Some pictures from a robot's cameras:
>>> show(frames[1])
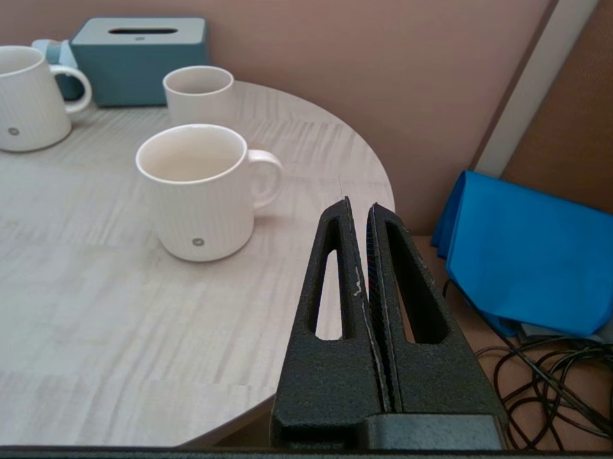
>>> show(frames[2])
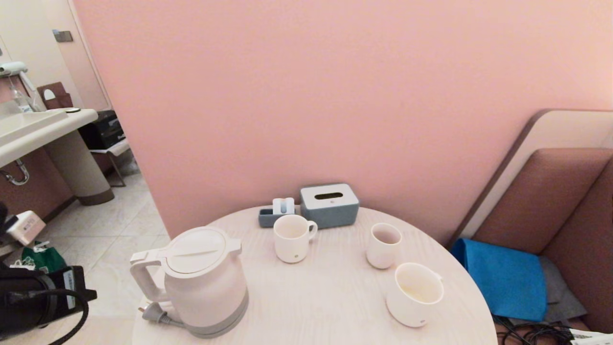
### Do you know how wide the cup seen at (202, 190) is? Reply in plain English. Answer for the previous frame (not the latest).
My estimate is 121 millimetres.

